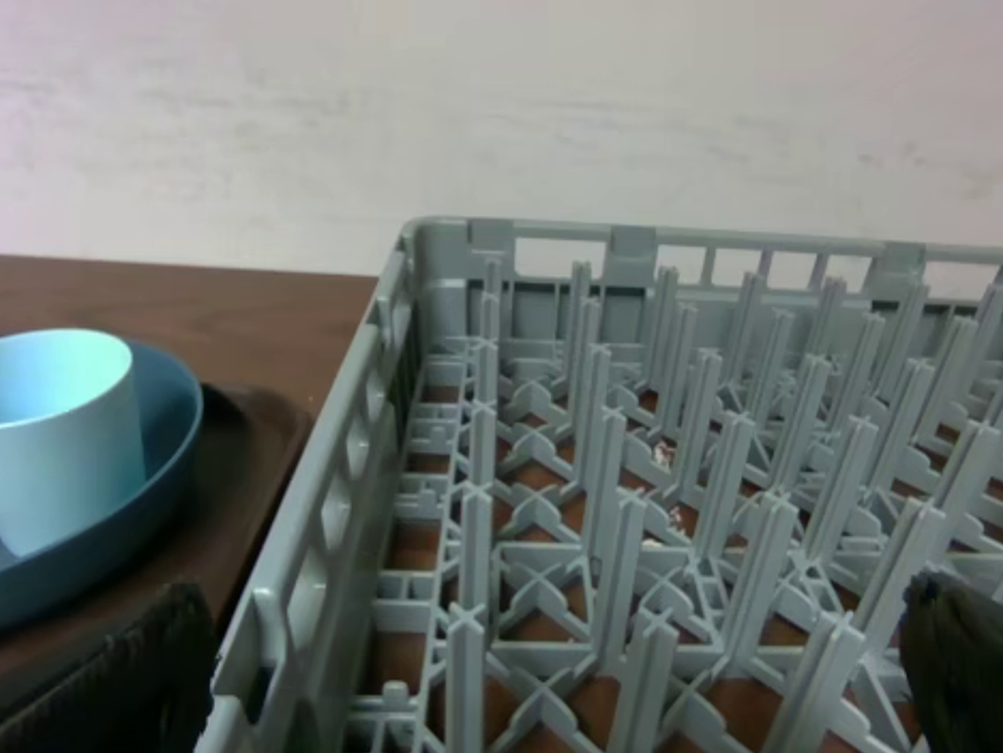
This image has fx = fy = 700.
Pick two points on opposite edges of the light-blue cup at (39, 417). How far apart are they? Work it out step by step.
Real size: about 9.1 cm
Endpoints: (0, 339), (92, 523)
Apparent size = sqrt((92 - 0)^2 + (523 - 339)^2) = 206 px
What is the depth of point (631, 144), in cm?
55.4
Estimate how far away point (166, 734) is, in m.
0.09
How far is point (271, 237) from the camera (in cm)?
59.5
